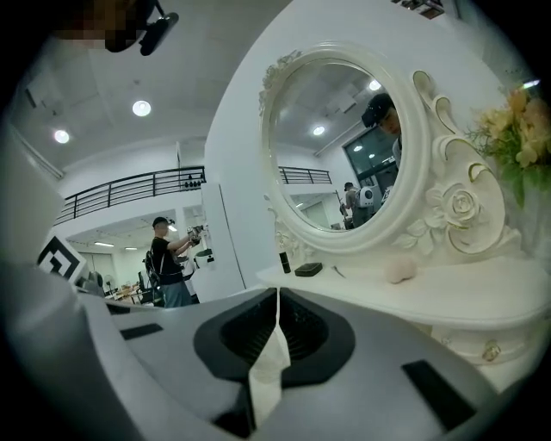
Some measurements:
[request] Depth of the surface at x=189, y=133 from the viewer? Round it. Answer in a sentence.
[reply] Along the camera's viewing axis, the surface at x=189, y=133 is 351 cm out.
[request] How far is the surface at x=176, y=201 away from the surface at x=386, y=250? Round it. Reply in plain English.
[reply] Straight-line distance, the surface at x=176, y=201 to the surface at x=386, y=250: 403 cm.
[request] depth from camera for the surface at x=176, y=201
Round it. Answer in a sentence.
[reply] The distance from the camera to the surface at x=176, y=201 is 296 cm.
[request] Give the range difference of the surface at x=187, y=212 relative to the surface at x=263, y=169. Round it. Answer in a sentence.
[reply] The extra depth of the surface at x=187, y=212 over the surface at x=263, y=169 is 266 cm.
[request] Pick the nearer of the surface at x=374, y=262 and the surface at x=272, y=172. Answer in a sentence.
[reply] Between the surface at x=374, y=262 and the surface at x=272, y=172, the lens is nearest to the surface at x=374, y=262.
